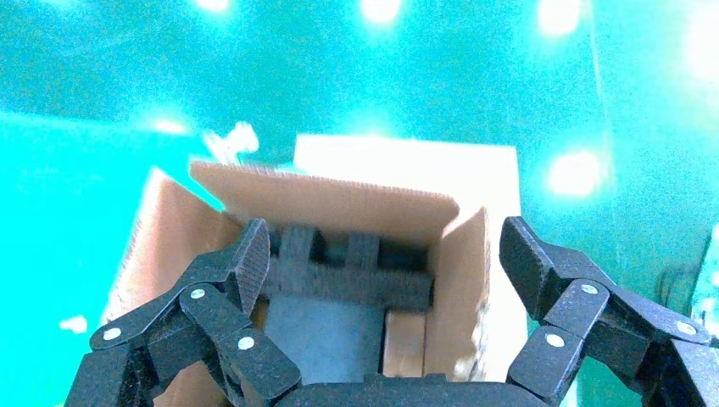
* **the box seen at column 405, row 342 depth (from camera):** 40 cm
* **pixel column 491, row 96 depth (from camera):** 48 cm
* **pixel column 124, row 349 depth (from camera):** 8 cm
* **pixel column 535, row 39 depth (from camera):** 49 cm
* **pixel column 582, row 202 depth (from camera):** 44 cm
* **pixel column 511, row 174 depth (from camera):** 45 cm
